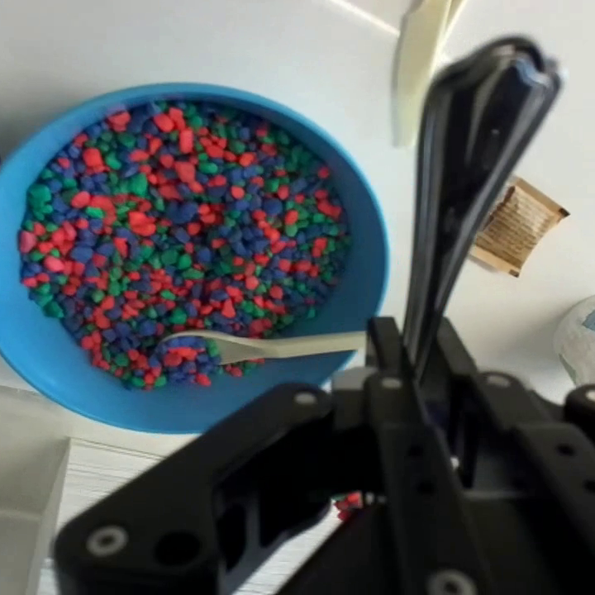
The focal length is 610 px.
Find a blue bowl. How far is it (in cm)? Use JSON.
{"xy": [176, 410], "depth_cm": 31.2}
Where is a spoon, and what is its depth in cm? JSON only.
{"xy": [238, 348], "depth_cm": 30.4}
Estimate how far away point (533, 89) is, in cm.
11.6
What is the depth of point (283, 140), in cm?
24.9
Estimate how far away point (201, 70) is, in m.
0.273
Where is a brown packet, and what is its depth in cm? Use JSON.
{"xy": [528, 213], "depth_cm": 34.0}
